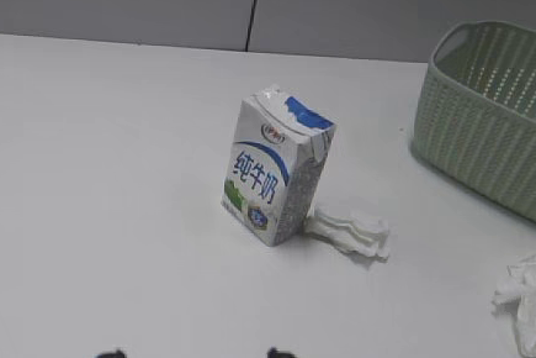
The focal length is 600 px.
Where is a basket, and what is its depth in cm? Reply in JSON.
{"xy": [494, 125], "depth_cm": 50.0}
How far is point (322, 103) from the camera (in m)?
0.648
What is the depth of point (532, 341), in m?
0.433
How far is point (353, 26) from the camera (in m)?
0.689
